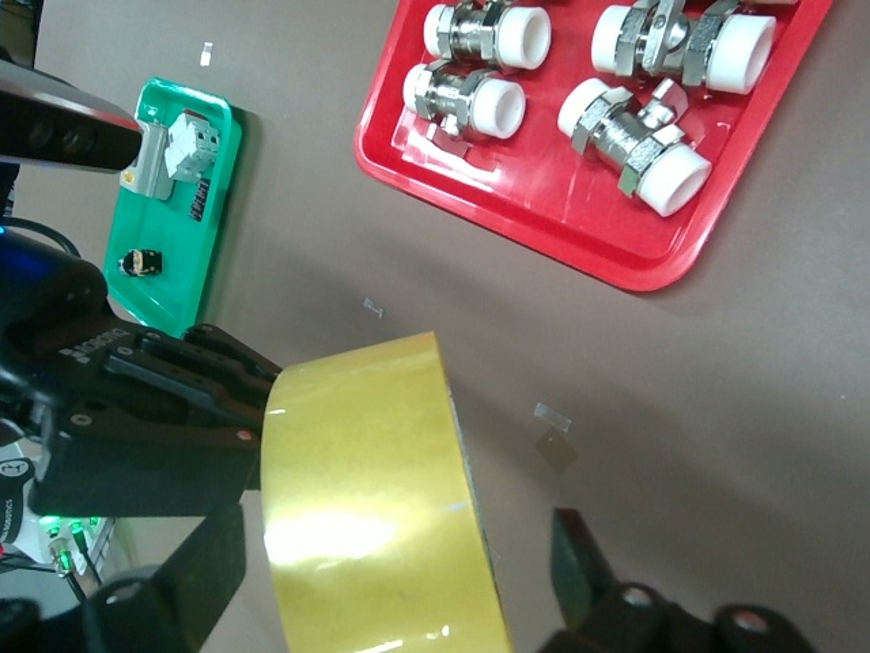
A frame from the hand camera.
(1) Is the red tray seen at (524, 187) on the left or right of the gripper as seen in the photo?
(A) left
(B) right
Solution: (B)
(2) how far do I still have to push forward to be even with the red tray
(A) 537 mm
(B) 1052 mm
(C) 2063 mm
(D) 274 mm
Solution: (D)
